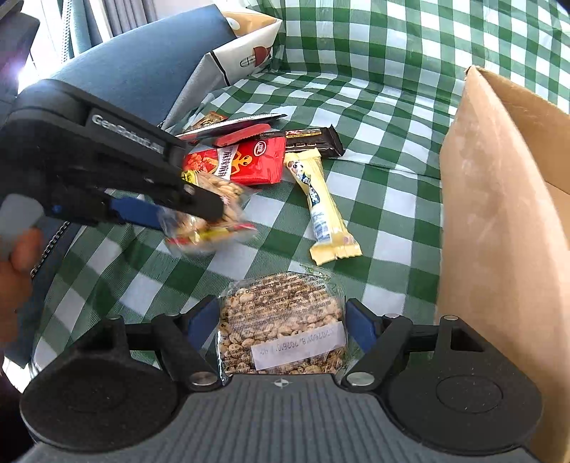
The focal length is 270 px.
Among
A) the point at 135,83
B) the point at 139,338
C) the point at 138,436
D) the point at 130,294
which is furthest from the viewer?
the point at 135,83

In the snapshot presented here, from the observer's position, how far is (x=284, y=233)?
0.217 m

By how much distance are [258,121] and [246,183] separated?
0.098m

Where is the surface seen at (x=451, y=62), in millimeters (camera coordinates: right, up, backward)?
(298, 322, -327)

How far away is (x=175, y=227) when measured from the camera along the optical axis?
0.524 feet

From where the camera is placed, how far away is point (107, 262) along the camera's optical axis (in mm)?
217

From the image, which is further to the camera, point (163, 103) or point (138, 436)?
point (163, 103)

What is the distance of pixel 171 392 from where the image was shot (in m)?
0.049

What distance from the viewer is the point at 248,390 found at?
5.4cm

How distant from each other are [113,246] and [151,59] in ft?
0.850

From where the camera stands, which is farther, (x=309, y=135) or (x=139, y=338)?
(x=309, y=135)

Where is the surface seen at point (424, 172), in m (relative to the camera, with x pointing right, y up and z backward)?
(0.150, 0.075, -0.255)

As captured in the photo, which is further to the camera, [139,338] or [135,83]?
[135,83]

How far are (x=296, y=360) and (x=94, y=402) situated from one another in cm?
8.6

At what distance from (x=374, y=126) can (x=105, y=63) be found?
0.356 m

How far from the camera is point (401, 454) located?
1.27 inches

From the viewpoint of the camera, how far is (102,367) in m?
0.053

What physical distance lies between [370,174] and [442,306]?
0.147m

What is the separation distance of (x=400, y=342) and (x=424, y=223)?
17.6 cm

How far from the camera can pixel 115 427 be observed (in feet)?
0.114

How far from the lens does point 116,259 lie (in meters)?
0.218

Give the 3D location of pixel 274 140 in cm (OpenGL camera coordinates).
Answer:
(-1.1, 10.3, -25.7)

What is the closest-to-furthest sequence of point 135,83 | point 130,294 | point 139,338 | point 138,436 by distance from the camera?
point 138,436, point 139,338, point 130,294, point 135,83
